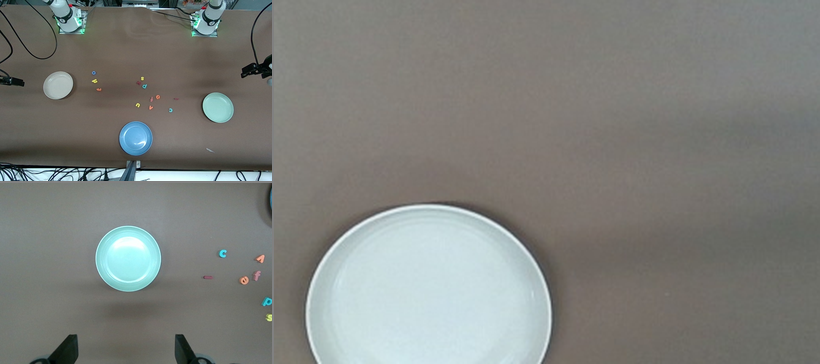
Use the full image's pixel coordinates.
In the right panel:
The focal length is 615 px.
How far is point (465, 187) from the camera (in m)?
0.48
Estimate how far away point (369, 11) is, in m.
0.44
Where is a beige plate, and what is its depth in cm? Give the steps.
Location: (431, 315)
Edges: (306, 316), (552, 316)
Size in pixels = 552 - 306 = 246 px
Actual size: about 19.8 cm
Depth = focal length * actual size / size in pixels = 615 * 19.8 / 246 = 49.5 cm
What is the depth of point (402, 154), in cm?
47.4
